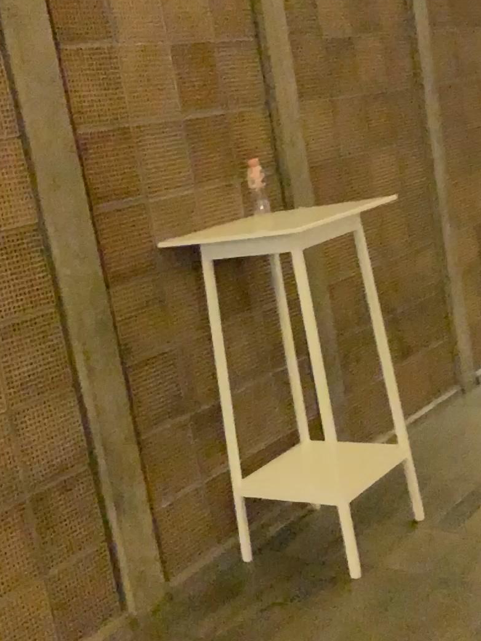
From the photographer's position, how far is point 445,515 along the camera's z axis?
3574 mm

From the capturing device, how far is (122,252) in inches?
126

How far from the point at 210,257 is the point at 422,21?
2299 mm

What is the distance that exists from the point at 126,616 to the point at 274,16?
230 centimetres

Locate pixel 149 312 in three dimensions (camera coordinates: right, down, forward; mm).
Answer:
(-300, -28, 3266)

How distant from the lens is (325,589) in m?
3.21

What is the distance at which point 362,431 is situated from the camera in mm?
4288

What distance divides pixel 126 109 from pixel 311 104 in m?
1.08

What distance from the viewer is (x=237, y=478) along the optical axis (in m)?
3.52

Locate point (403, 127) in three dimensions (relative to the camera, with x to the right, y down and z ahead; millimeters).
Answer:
(772, -912, 4628)

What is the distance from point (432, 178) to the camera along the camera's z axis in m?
4.76

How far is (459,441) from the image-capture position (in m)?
4.30

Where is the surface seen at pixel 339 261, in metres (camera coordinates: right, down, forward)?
(0.41, -0.24, 4.06)

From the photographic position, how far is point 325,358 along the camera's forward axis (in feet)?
13.3

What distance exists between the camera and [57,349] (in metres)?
2.96
